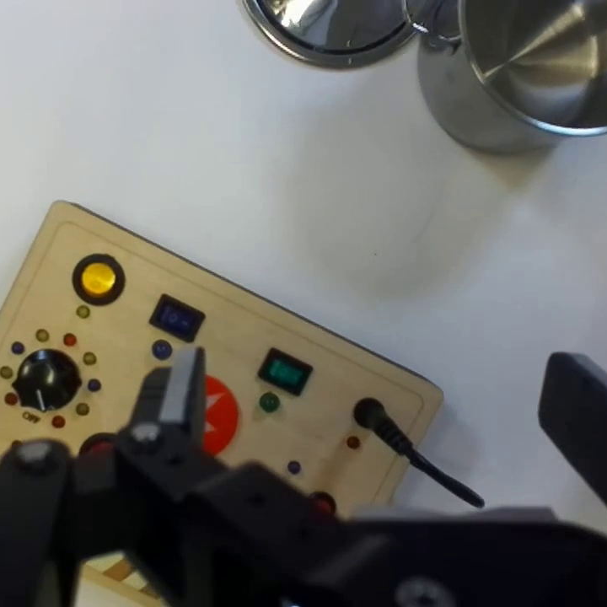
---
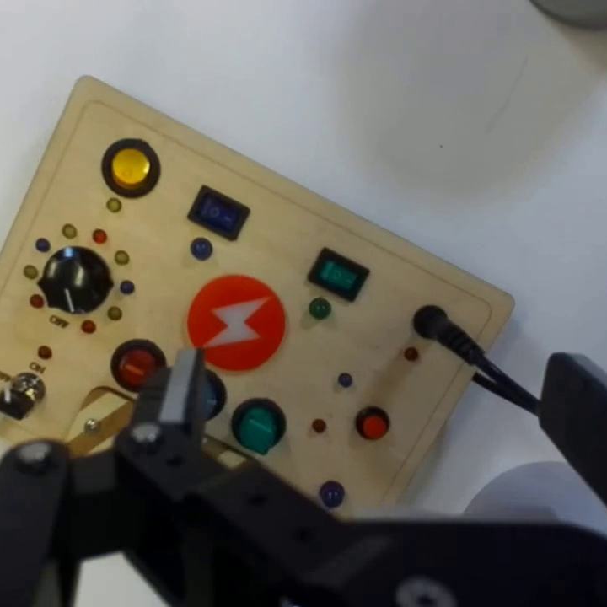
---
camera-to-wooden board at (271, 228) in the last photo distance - 24 centimeters.
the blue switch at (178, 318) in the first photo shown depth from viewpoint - 27 centimeters.
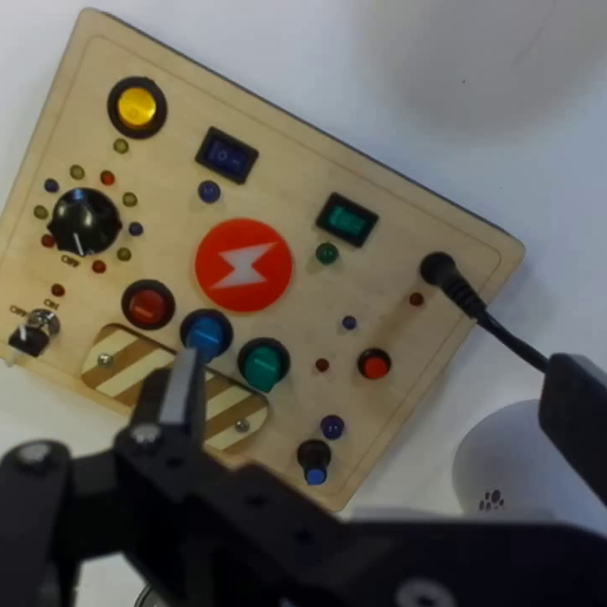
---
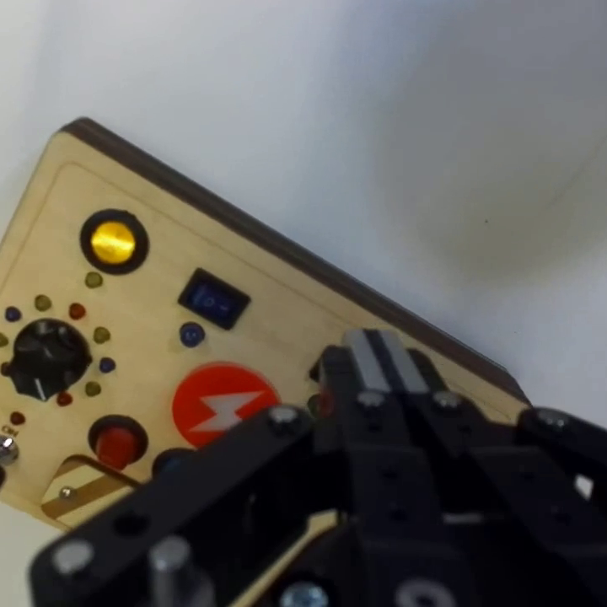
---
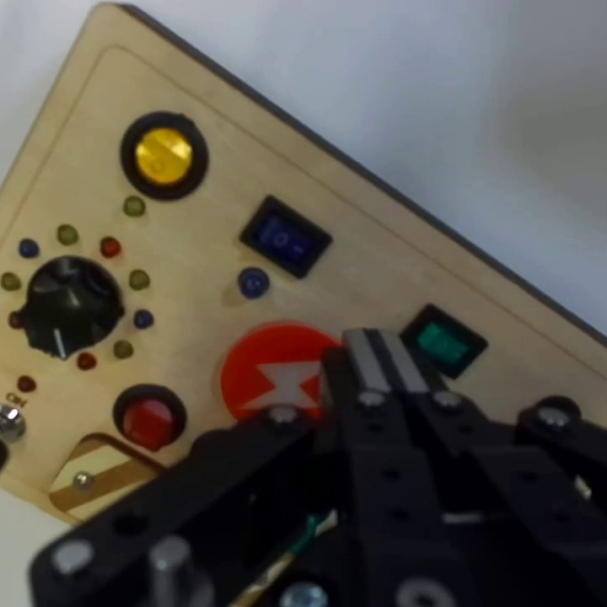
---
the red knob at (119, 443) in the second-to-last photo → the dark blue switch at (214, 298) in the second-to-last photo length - 7 centimeters.
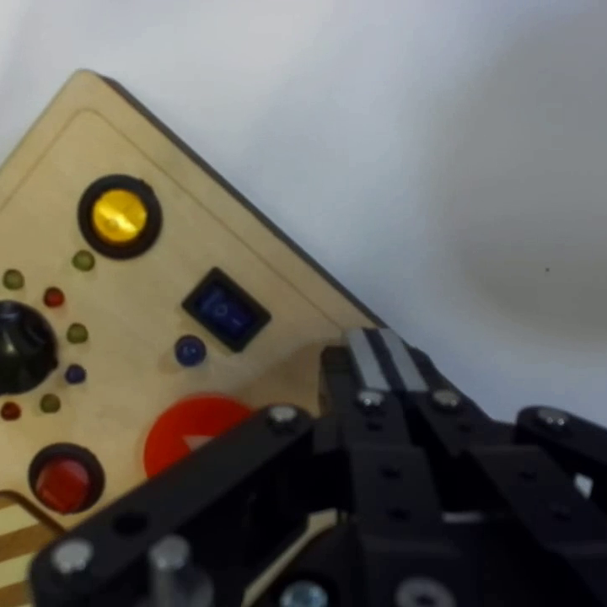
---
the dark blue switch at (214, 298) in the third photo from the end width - 2 centimeters.
